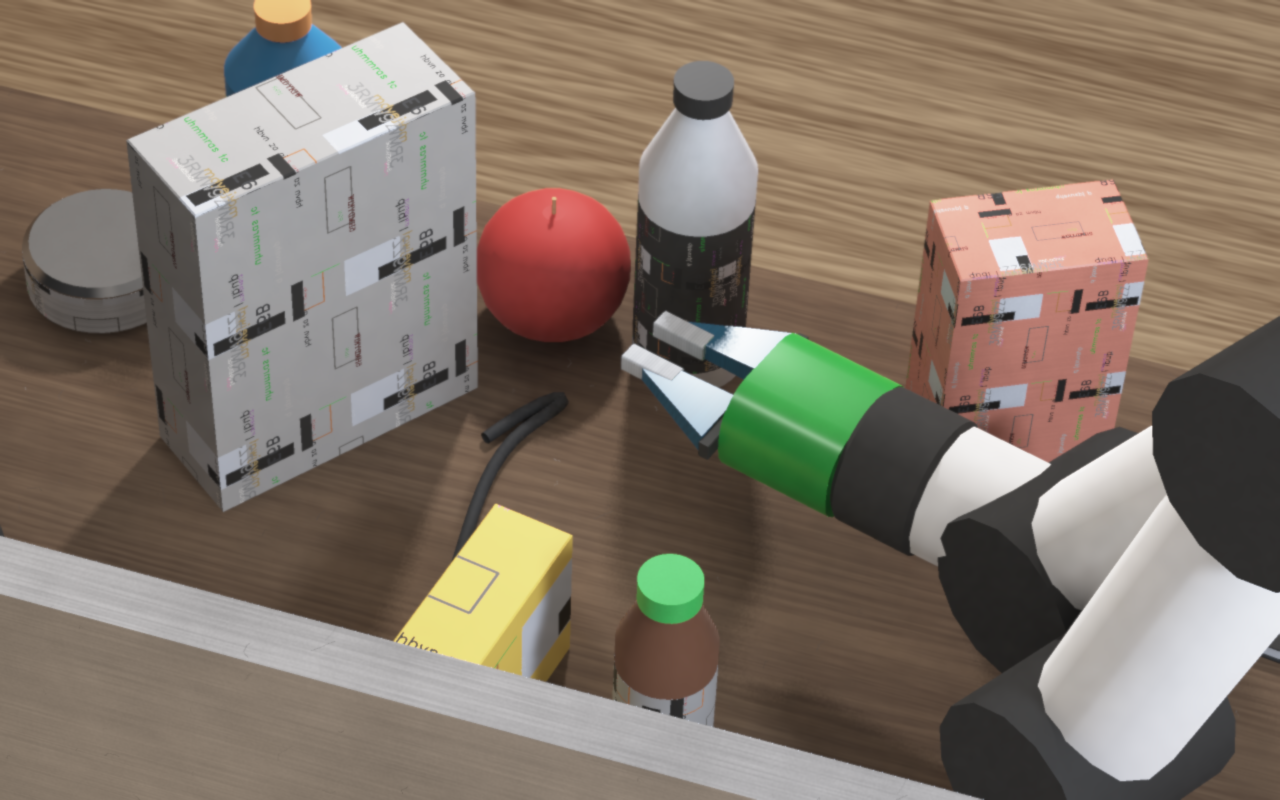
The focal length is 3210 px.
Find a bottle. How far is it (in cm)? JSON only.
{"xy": [695, 218], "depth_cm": 161.7}
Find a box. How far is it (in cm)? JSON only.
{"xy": [309, 262], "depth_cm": 156.1}
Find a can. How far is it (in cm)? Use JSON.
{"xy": [86, 263], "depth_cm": 171.4}
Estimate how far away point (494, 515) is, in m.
1.532
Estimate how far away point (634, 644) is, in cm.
145.1
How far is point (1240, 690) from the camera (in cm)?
158.2
